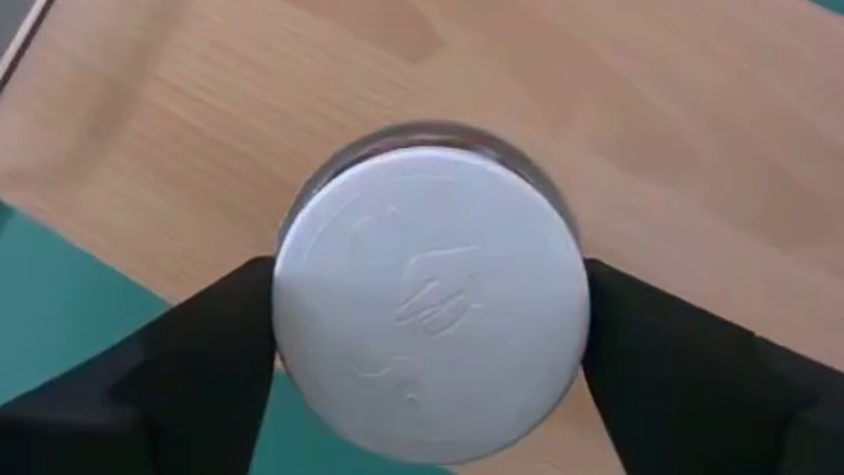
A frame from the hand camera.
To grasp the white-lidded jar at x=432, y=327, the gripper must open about 4.8 centimetres.
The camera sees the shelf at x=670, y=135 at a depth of 20.5 centimetres.
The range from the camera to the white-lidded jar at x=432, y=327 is 9.4 centimetres.
